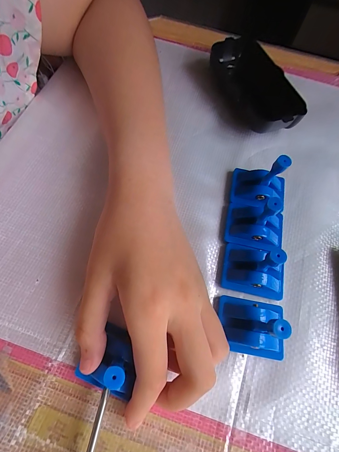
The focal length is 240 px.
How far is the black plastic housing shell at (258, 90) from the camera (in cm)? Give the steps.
Edge pixels: (225, 38), (289, 128)
True span ≈ 10.9 cm
Span in the image = √((289 − 225)² + (128 − 38)²) = 110 px
Depth = focal length × true span ÷ span in the image = 240 × 10.9 ÷ 110 = 23.8 cm
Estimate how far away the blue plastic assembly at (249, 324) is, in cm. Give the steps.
Edge pixels: (218, 317), (291, 331)
True span ≈ 4.5 cm
Span in the image = √((291 − 218)² + (331 − 317)²) = 74 px
Depth = focal length × true span ÷ span in the image = 240 × 4.5 ÷ 74 = 14.6 cm
